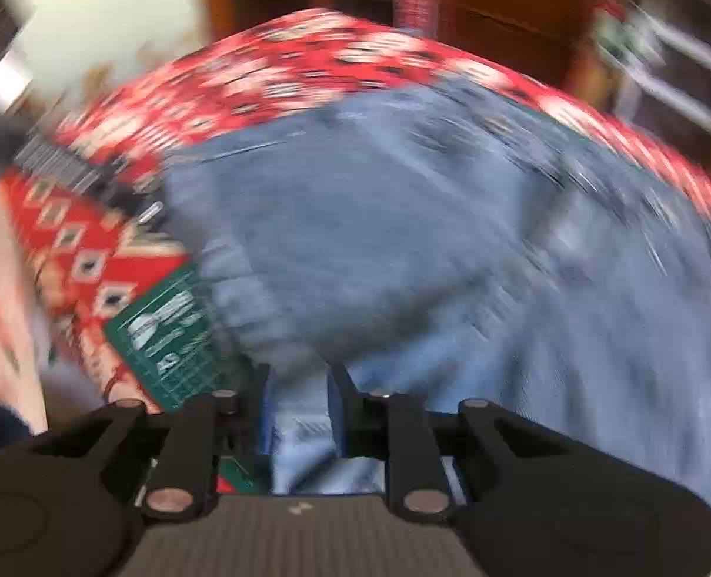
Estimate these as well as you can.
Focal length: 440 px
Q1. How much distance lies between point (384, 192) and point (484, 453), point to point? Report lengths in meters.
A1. 0.265 m

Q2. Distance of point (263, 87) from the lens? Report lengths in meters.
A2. 0.446 m

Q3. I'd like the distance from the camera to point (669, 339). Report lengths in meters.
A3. 0.242 m

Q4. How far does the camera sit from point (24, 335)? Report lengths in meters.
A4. 0.266 m

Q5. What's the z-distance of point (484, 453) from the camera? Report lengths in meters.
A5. 0.073 m

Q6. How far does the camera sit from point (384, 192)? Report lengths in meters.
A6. 0.318 m

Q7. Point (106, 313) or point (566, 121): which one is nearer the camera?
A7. point (106, 313)

